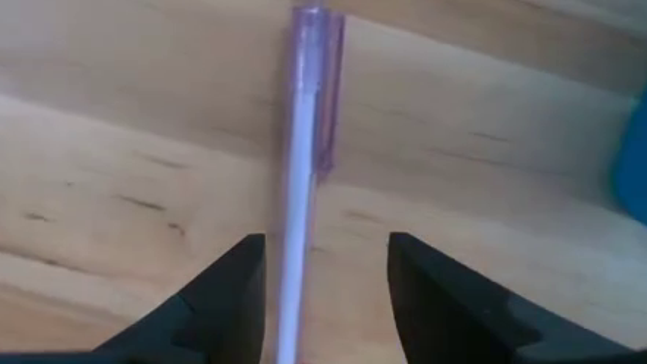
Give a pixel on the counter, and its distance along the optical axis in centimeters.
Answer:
[31,126], 12.6 centimeters

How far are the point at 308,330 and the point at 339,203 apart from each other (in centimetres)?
4.1

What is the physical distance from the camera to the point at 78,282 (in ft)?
0.451

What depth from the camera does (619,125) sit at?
0.450 ft

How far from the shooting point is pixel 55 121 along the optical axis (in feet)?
0.412

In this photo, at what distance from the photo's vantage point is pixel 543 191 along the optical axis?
0.459ft

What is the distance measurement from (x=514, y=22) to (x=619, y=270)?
3.16 inches

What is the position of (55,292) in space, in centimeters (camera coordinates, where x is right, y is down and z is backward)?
(-8.1, 3.3, -13.8)

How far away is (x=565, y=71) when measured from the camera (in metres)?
0.132

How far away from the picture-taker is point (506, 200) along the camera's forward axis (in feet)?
0.459

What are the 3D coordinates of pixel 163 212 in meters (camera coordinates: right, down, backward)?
(-0.046, 0.009, -0.134)

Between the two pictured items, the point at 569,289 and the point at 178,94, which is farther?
the point at 569,289

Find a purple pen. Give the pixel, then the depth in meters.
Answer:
(301, 156), 0.132 meters

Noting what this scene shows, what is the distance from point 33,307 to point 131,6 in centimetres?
9.4

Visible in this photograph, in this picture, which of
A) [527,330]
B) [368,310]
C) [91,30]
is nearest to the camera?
[527,330]

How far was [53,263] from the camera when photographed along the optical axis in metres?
0.136

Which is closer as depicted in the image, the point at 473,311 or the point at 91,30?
the point at 473,311

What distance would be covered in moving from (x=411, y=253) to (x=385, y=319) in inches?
2.28

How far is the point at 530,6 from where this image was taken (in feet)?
0.417
